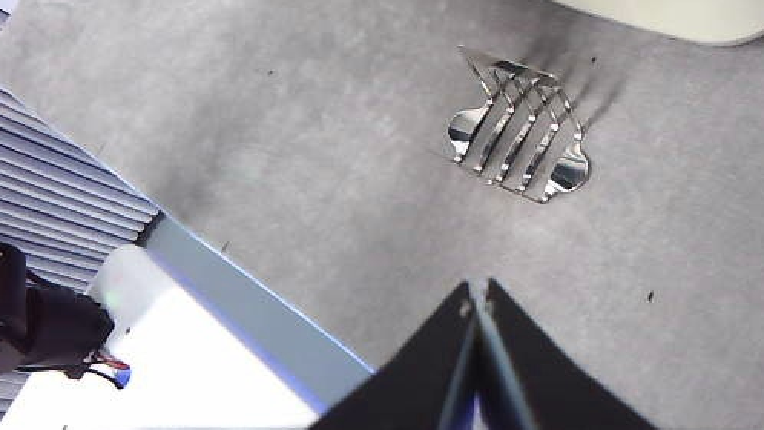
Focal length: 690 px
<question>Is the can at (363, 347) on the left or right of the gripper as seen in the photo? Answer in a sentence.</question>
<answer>I'd need a view that shows the can, and this one doesn't.</answer>
